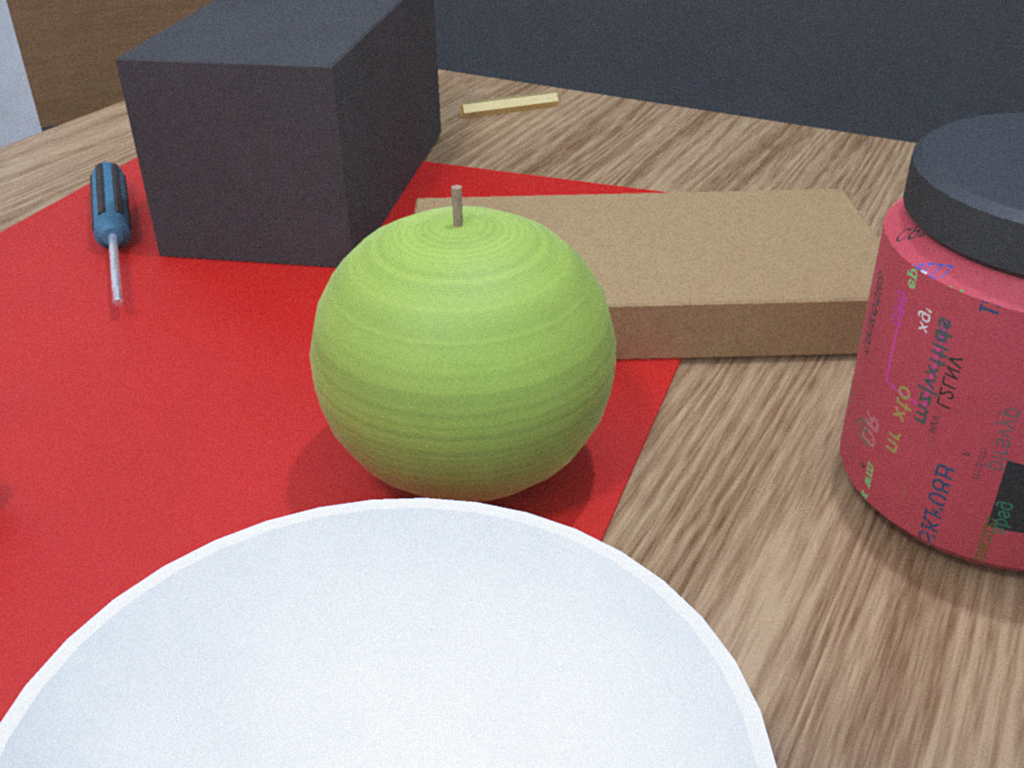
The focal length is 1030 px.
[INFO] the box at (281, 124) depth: 375 mm.
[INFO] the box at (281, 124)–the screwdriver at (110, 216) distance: 91 mm.
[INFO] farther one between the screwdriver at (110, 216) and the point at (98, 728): The screwdriver at (110, 216).
